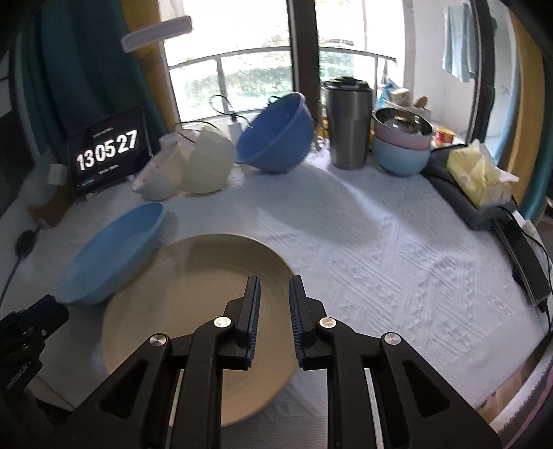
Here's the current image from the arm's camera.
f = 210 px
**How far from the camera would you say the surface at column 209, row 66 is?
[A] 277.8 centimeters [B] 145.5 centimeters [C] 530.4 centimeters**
[B] 145.5 centimeters

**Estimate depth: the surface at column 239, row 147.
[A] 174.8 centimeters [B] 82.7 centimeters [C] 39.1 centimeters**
[C] 39.1 centimeters

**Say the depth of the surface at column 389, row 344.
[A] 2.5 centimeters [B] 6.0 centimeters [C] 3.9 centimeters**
[B] 6.0 centimeters

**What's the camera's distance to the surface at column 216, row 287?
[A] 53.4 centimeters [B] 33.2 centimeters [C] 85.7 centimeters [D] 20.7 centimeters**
[D] 20.7 centimeters

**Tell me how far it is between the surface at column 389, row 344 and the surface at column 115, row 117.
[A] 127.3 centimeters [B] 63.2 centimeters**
[B] 63.2 centimeters

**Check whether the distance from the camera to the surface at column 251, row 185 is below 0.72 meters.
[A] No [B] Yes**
[B] Yes

